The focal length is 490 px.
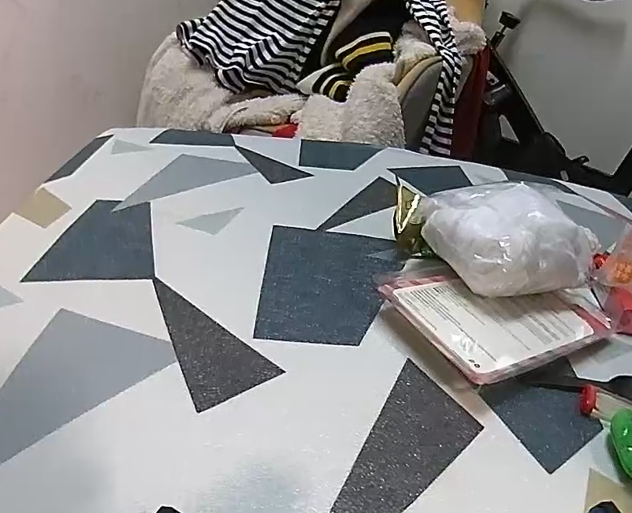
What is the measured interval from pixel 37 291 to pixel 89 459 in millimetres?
164

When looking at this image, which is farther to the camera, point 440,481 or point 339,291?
point 339,291

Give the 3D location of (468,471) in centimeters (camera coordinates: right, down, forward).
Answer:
(7.3, 10.3, 20.9)

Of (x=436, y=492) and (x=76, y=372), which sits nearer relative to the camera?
(x=436, y=492)

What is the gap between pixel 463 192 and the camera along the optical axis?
1.081 feet

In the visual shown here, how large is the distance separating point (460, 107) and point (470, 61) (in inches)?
4.84

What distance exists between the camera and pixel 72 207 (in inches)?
16.81

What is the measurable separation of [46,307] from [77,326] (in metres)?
0.039

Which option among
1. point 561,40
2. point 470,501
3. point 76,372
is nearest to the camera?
point 470,501

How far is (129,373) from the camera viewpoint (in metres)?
0.253

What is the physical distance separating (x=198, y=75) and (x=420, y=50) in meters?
0.423

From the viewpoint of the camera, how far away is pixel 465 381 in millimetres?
264

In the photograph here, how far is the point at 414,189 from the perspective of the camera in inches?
20.36

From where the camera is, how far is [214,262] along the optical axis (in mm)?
356

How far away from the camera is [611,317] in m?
0.329

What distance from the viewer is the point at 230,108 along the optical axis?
882mm

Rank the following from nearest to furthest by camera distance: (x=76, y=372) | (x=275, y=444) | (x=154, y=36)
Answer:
(x=275, y=444), (x=76, y=372), (x=154, y=36)

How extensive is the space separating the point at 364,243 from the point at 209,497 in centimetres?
25.3

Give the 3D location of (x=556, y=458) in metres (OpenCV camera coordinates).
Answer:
(0.127, 0.103, 0.217)

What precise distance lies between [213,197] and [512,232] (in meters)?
0.276

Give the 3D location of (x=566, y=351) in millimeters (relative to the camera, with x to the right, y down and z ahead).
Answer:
(158, 55, 273)

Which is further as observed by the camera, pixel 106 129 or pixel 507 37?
pixel 507 37

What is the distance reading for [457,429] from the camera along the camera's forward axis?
0.763 feet
